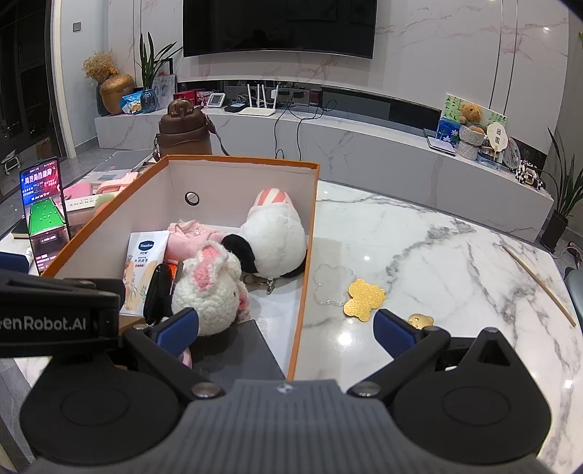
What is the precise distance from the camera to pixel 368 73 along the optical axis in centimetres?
123.3

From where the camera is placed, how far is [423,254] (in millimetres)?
379

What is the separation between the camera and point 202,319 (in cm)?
17.9

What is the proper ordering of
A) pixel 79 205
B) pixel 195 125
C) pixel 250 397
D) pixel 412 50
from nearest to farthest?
pixel 250 397, pixel 79 205, pixel 195 125, pixel 412 50

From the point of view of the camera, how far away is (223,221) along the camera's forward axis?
401mm

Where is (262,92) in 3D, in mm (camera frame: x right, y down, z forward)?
(-147, -913, 1446)

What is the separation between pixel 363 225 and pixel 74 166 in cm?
240.1

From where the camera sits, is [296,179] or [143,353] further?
[296,179]

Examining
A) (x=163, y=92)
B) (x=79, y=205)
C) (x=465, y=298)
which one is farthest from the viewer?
(x=163, y=92)

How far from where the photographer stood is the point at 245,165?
0.338 m

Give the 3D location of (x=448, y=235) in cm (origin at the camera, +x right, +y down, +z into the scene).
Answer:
(28.7, -1.8, 42.4)

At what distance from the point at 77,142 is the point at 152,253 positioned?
103.02 inches

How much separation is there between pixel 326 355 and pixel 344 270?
12.7 centimetres

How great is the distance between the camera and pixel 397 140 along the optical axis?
1.201 meters

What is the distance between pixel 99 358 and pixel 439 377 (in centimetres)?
9.8

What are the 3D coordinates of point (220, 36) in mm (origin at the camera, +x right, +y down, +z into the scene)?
(-401, -1262, 1255)

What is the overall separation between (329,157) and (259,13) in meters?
0.950

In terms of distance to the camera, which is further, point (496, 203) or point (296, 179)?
point (496, 203)

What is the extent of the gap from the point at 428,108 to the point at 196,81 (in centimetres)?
153.3

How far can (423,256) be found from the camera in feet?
1.232

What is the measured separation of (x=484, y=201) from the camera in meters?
1.145

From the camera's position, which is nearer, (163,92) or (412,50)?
(412,50)

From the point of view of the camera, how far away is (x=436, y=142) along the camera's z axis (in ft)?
4.023
